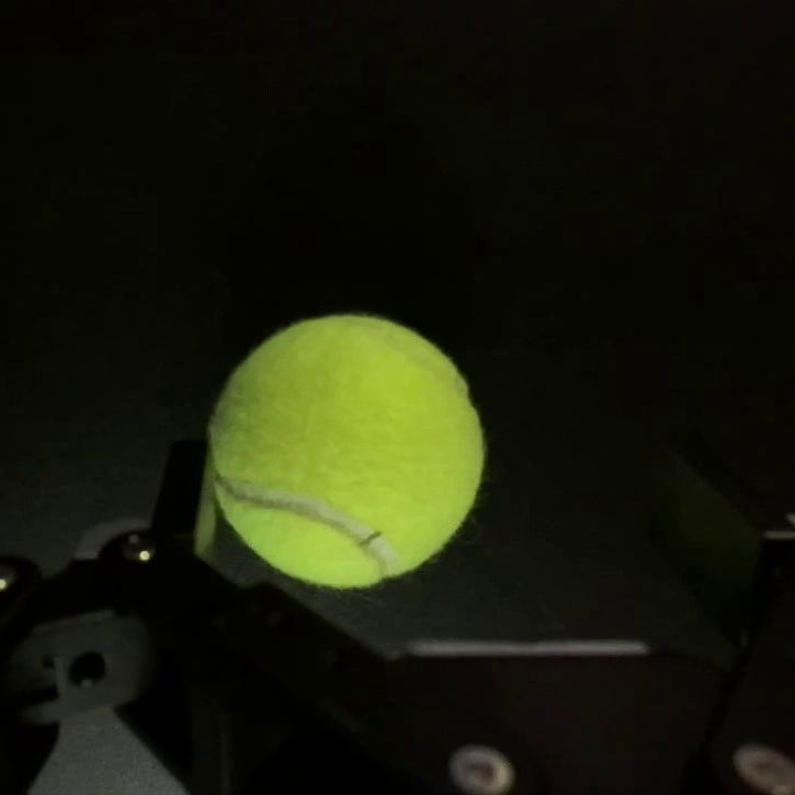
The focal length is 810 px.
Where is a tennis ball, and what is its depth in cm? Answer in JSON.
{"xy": [347, 426], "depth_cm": 17.7}
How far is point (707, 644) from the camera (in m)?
0.127
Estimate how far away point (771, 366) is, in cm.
24.4
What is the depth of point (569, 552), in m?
0.253
